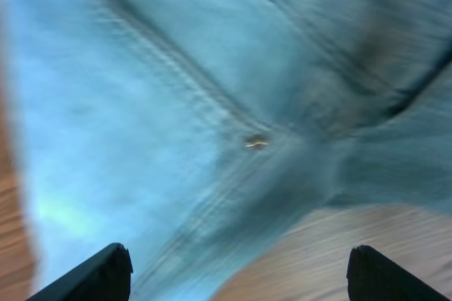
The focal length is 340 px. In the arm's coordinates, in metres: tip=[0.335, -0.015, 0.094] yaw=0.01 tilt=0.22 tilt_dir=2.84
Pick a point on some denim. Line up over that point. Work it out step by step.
Denim: at (382, 61)
Where the gripper would land: (278, 140)
Gap right in the picture ≈ 0.048 m
Gap up in the picture ≈ 0.045 m
Picture right, in the arm's axes = (cos(yaw), sin(yaw)) = (cos(0.01), sin(0.01)) = (1.000, 0.010)
Picture up, in the arm's axes = (-sin(yaw), cos(yaw)) = (-0.010, 1.000)
Move = gap right × picture right + gap up × picture up = 0.048 × (1.000, 0.010) + 0.045 × (-0.010, 1.000) = (0.048, 0.045) m
Goal = tip + move = (0.335, -0.015) + (0.048, 0.045) = (0.383, 0.030) m
Length of the move = √(0.048² + 0.045²) = 0.066 m
Lined up to begin with (within 0.02 m)? 0.066 ≥ 0.02, so no
